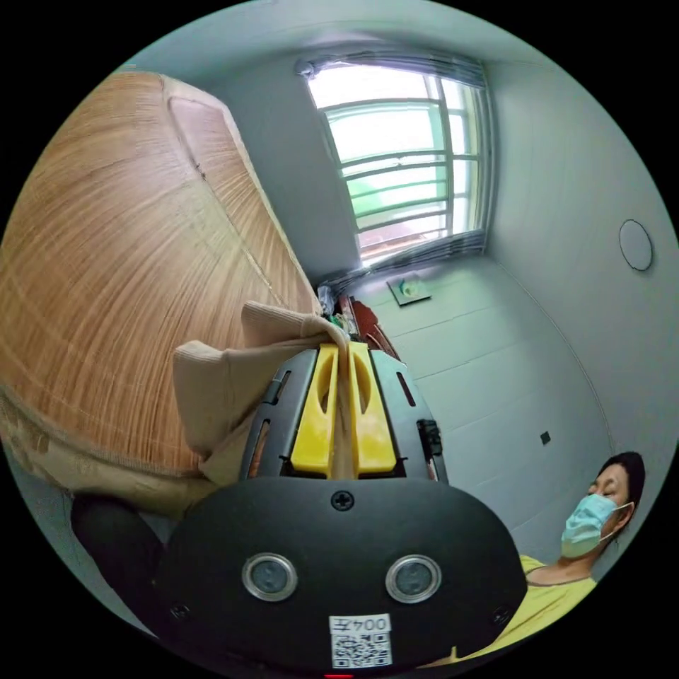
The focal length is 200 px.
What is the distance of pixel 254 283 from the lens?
1.016 metres

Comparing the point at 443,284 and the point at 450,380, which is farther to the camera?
the point at 443,284

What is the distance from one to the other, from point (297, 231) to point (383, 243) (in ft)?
5.735

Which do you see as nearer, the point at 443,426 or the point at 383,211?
the point at 443,426

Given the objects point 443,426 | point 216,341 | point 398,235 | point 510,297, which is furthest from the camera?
point 398,235

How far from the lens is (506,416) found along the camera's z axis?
6.418ft

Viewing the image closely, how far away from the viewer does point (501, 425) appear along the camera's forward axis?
6.311ft

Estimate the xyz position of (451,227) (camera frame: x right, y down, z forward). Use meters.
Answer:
(2.289, -2.491, 3.365)

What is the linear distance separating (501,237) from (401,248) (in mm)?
2111

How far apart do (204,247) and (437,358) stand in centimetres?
290.2

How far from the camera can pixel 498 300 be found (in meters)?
2.837

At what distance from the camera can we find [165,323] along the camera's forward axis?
401 mm

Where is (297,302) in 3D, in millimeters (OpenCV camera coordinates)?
(-423, -426, 1853)

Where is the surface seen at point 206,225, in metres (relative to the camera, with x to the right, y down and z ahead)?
(-0.579, -0.519, 0.642)

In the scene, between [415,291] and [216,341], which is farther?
[415,291]

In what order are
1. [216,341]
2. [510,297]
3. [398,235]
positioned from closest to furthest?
[216,341], [510,297], [398,235]

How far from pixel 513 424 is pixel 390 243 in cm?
374.6

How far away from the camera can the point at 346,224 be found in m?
2.943

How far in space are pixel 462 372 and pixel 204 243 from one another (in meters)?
2.997

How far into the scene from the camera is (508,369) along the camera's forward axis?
2239 millimetres

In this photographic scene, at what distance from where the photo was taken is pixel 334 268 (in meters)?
3.503

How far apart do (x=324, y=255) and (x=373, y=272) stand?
1.050m

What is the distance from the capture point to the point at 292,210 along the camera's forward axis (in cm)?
252.4
